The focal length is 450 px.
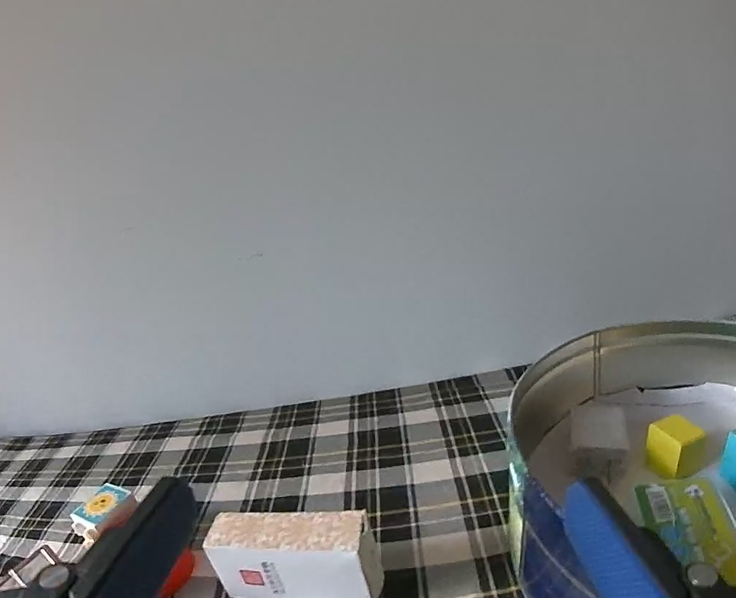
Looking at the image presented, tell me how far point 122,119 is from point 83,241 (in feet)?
0.39

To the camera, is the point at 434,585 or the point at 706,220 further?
the point at 706,220

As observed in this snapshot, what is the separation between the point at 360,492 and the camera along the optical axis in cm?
25.7

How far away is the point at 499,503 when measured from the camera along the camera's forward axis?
0.740ft

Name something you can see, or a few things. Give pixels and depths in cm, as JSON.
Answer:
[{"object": "white box", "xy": [297, 559], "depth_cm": 16.6}, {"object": "small sun-print block", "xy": [102, 506], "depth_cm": 21.8}]

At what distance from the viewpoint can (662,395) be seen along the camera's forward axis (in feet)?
0.90

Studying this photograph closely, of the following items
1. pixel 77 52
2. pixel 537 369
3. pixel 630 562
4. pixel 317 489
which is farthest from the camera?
pixel 77 52

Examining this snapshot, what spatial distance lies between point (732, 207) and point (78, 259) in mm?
666

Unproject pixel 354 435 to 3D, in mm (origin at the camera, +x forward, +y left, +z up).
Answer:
(324, 10, -103)

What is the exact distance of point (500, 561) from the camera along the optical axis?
0.601 feet

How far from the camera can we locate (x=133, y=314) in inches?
14.53

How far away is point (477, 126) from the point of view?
0.34 metres

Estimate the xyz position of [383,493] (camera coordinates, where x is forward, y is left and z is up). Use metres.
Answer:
(0.253, -0.009, -0.118)

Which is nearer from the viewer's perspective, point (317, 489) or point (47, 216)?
point (317, 489)

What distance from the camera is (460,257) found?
365 millimetres

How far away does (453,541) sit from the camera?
0.666 ft

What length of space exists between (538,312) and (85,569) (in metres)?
0.38
